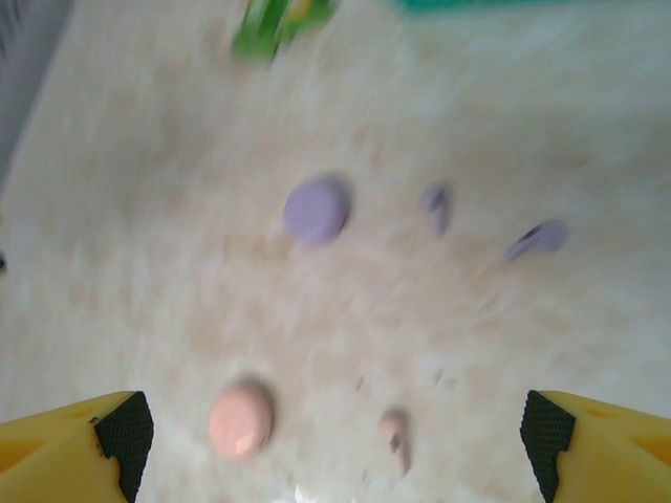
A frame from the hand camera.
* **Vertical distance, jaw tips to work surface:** 17.1 cm
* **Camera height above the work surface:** 26.0 cm
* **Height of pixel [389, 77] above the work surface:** 0.0 cm
